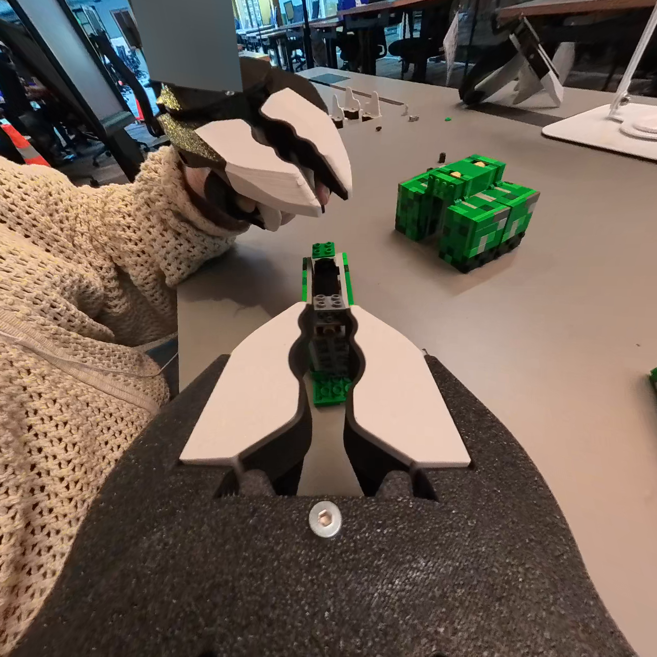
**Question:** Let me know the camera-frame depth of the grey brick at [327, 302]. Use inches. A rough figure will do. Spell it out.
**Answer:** six inches

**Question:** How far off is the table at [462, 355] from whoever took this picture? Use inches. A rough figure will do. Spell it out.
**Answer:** seven inches

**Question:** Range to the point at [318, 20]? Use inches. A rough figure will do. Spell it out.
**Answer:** one hundred forty-two inches

